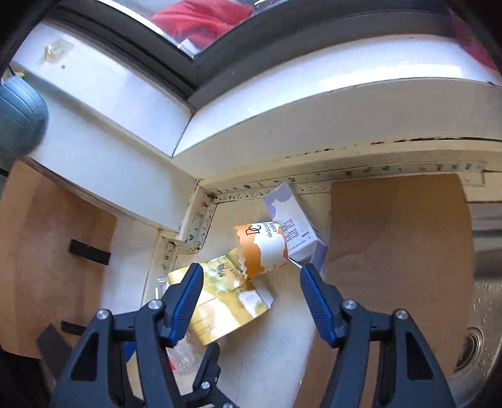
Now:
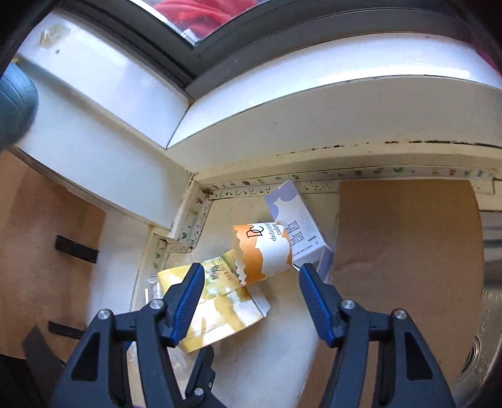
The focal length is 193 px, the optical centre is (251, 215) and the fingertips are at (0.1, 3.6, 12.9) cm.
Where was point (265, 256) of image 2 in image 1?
[262, 251]
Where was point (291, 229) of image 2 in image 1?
[287, 226]
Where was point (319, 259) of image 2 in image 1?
[312, 253]
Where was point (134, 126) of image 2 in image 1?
[140, 136]
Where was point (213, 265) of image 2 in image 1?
[219, 263]
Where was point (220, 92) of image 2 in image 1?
[220, 102]
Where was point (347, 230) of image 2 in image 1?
[339, 226]
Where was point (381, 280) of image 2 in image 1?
[372, 271]
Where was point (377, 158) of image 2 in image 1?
[365, 158]
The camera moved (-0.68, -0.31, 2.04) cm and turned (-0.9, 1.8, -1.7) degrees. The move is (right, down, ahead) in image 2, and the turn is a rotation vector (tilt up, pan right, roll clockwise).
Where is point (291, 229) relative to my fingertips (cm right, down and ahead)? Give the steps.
Match in image 1: (287, 226)
Lens distortion: small
Without the rotation = (287, 226) rotated by (0.9, -1.8, 1.7) degrees = (280, 224)
Parallax in x = 280 − 291 = -11 px
Pixels from centre = 280 − 251 = 29 px
Depth = (focal length × move right − pixels from centre × move ahead) ÷ parallax = (193 × (-0.68) − 29 × 2.04) ÷ (-11) = (-131.24 − 59.16) ÷ (-11) = -190.4 ÷ (-11) = 17.3 cm
Right of the camera = (x − centre x) × depth ÷ focal length = (291 − 251) × 17.3 ÷ 193 = 3.6 cm
Down from the camera = (y − centre y) × depth ÷ focal length = (229 − 215) × 17.3 ÷ 193 = 1.3 cm
From the fingertips = (right, down, depth) − fingertips = (3.6, 1.3, 17.3) − (0.1, 3.6, 12.9) = (3.5, -2.3, 4.4) cm
Would the fingertips close on that exact spot? no
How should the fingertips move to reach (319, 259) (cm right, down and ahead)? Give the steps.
Match in image 1: (312, 253)
Lens distortion: too large to triangulate
Depth by eye ≈ 15.5 cm
Right of the camera ≈ 5.9 cm
Down from the camera ≈ 3.8 cm
From the fingertips = (right, down, depth) − fingertips = (5.9, 3.8, 15.5) − (0.1, 3.6, 12.9) = (5.8, 0.2, 2.6) cm
Would the fingertips close on that exact spot? no
